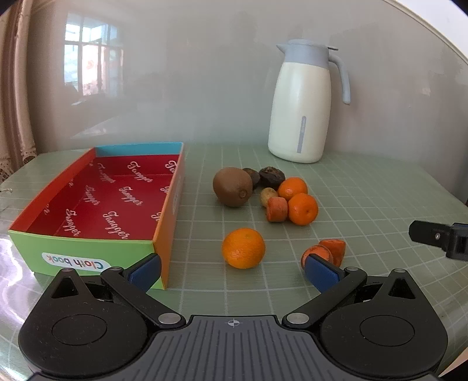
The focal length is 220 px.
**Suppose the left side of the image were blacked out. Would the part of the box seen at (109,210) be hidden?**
Yes.

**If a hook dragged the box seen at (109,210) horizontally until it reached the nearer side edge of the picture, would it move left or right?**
Left.

